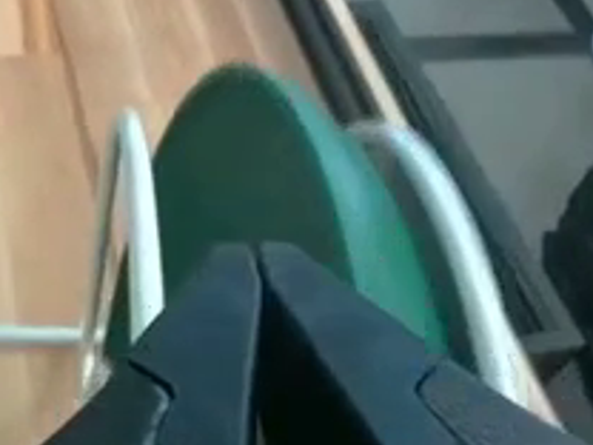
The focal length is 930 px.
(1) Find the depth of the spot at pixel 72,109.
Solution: Roughly 48.0 cm from the viewpoint.
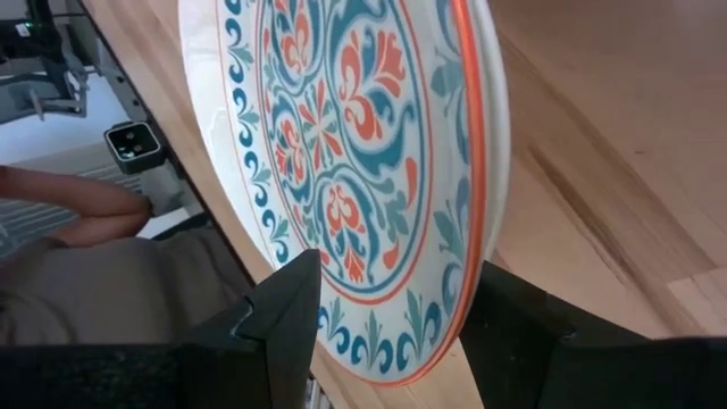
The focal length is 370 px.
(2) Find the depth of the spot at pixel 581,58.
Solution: Roughly 10.5 cm from the viewpoint.
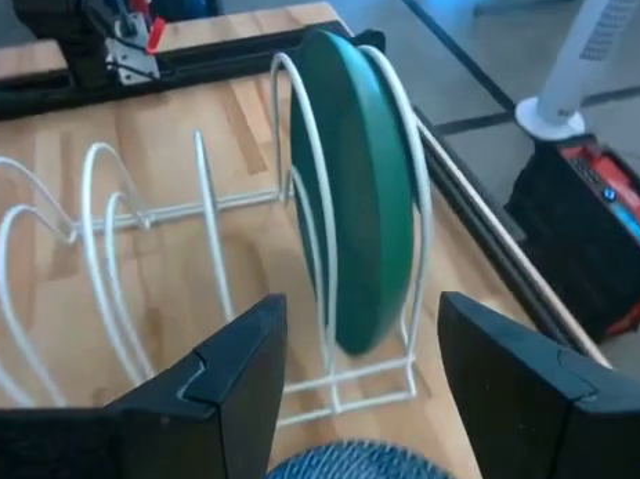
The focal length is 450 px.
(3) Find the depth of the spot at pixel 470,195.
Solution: Roughly 51.7 cm from the viewpoint.
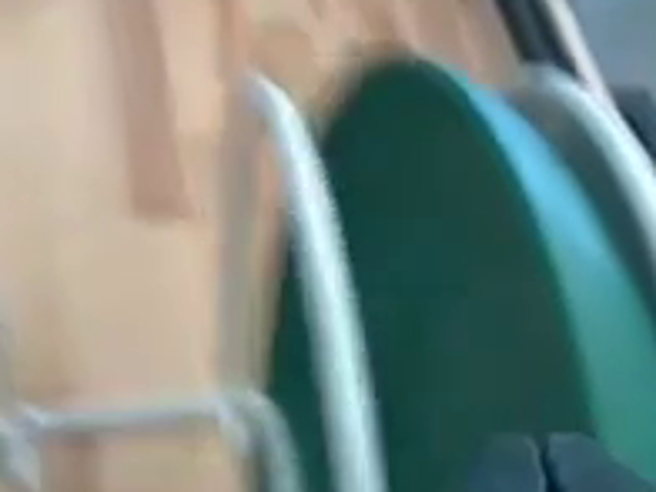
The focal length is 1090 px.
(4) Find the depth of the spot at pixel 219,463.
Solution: Roughly 40.8 cm from the viewpoint.
